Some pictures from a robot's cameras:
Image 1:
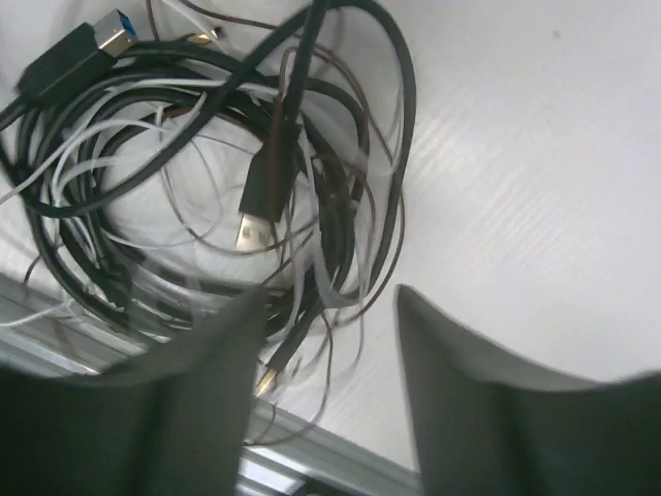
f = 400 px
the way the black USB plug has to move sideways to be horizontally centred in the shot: right.
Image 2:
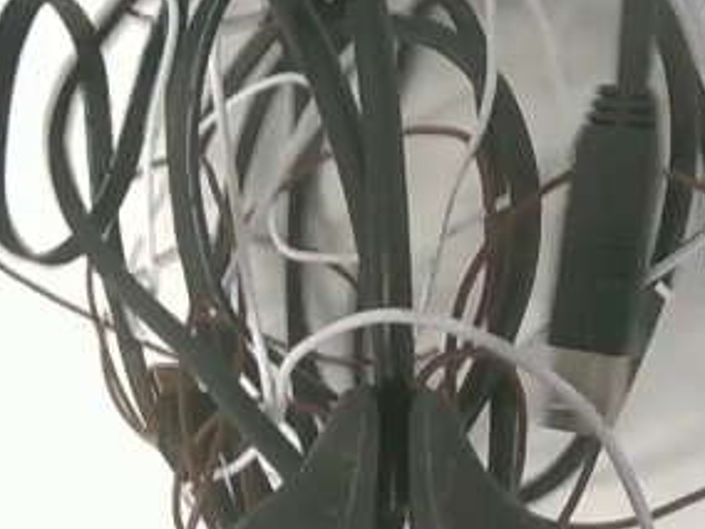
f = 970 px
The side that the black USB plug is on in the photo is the right.
